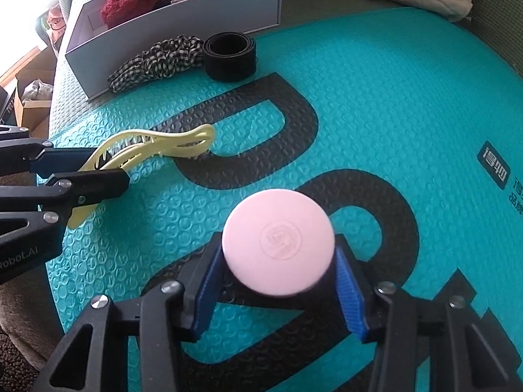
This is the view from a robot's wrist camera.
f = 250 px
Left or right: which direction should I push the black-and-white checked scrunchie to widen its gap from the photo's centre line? left
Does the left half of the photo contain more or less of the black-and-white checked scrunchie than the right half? more
